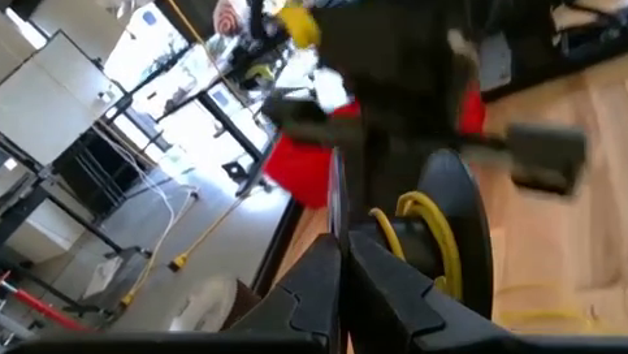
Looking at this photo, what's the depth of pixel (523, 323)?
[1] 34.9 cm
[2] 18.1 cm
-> [1] 34.9 cm
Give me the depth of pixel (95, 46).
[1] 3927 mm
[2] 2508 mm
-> [1] 3927 mm
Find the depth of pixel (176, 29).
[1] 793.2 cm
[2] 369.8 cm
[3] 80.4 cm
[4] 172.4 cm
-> [2] 369.8 cm
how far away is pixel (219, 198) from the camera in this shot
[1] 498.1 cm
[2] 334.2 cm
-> [2] 334.2 cm
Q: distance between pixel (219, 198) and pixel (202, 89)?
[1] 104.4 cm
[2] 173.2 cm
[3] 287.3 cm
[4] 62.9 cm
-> [1] 104.4 cm
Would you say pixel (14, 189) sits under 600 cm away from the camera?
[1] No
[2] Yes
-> [2] Yes
